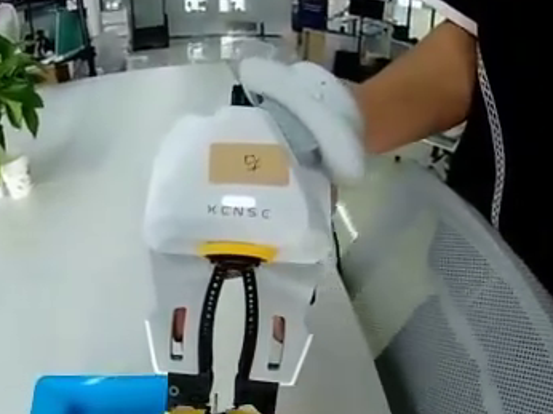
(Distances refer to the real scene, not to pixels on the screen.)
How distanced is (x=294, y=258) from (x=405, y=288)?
0.288m

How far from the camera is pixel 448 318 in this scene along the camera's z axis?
0.297 m

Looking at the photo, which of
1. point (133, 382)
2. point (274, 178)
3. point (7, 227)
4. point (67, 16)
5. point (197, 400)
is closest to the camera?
point (274, 178)

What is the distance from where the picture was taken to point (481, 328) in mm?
259

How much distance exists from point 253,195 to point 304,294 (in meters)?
0.075

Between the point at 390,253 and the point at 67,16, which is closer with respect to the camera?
the point at 390,253

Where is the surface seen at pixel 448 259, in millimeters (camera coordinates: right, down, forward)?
(181, 47, 317)

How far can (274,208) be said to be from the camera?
10.4 cm

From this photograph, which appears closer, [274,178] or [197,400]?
[274,178]

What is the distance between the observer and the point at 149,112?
0.899 metres

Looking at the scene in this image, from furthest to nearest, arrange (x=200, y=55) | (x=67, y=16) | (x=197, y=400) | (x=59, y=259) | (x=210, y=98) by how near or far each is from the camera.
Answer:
(x=200, y=55) → (x=67, y=16) → (x=210, y=98) → (x=59, y=259) → (x=197, y=400)

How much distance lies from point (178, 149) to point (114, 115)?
924 millimetres

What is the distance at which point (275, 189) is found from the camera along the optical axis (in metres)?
0.106

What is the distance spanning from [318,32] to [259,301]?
5152mm

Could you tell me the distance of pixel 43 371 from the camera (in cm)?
24.8

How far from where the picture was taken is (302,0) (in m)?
4.658

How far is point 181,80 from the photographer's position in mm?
1259

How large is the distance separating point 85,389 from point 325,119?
0.264 metres

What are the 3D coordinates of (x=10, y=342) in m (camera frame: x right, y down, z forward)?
(-0.291, 0.143, 0.264)

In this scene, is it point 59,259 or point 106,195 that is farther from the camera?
point 106,195

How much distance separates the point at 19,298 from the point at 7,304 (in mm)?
20

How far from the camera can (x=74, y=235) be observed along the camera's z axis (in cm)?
42.8

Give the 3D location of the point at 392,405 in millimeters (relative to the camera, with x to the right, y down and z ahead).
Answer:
(134, 201, 300)
